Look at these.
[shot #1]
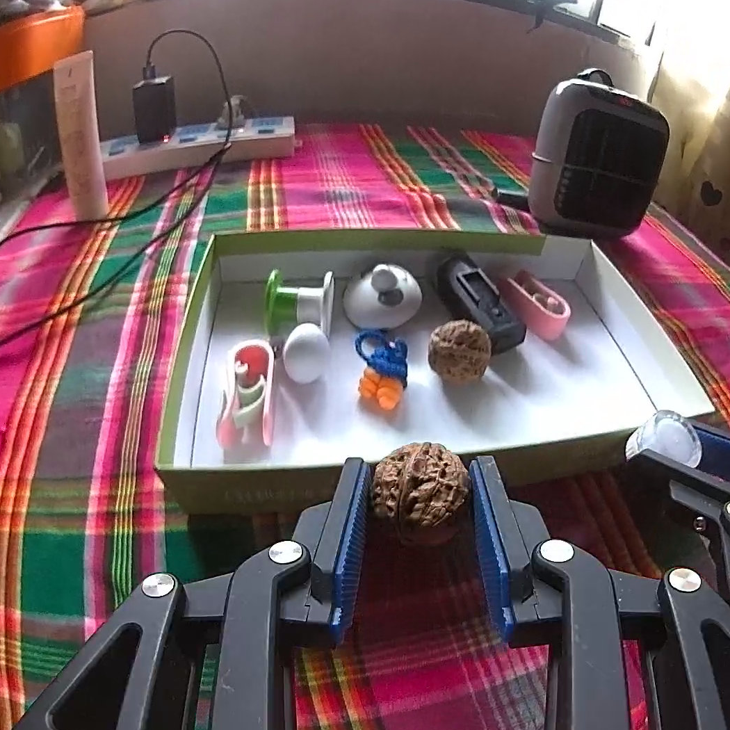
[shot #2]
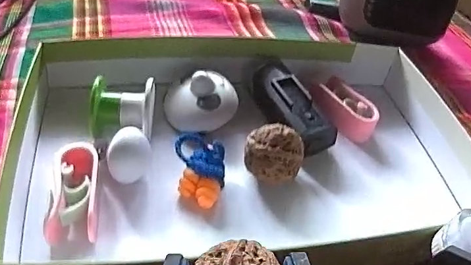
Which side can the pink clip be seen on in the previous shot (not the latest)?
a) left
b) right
b)
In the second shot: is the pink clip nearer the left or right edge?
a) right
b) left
a)
